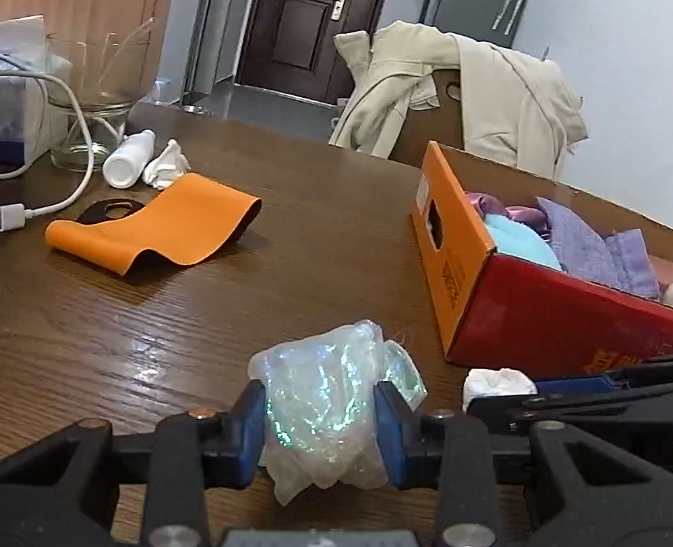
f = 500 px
What distance is the spot at pixel (x=610, y=226) from the camera at?
a: 0.46 m b: 0.74 m c: 0.29 m
a
Straight-line distance, the spot at pixel (x=413, y=117) to the spot at pixel (x=546, y=205)?
a: 1.11 m b: 0.68 m
b
Can you tell how far the spot at pixel (x=413, y=117) is from the camera?
a: 1.05 m b: 1.62 m
a
Estimate the camera's range to the spot at pixel (x=546, y=205).
a: 1.44 m b: 0.43 m c: 0.78 m d: 2.63 m
b
